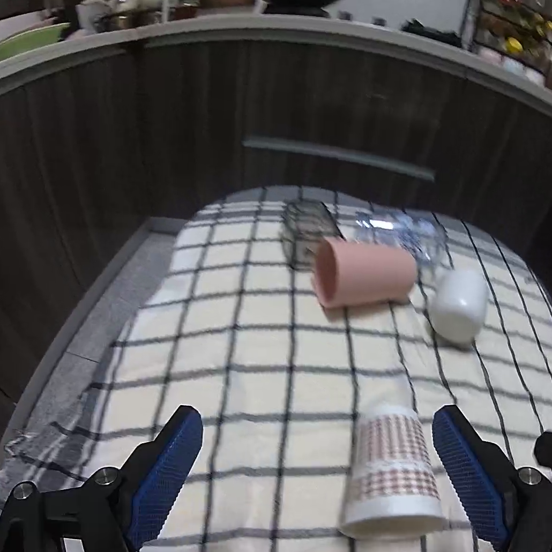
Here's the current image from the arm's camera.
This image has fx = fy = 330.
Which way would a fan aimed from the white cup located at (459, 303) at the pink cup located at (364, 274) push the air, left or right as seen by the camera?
left
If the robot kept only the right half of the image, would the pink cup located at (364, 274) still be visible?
yes
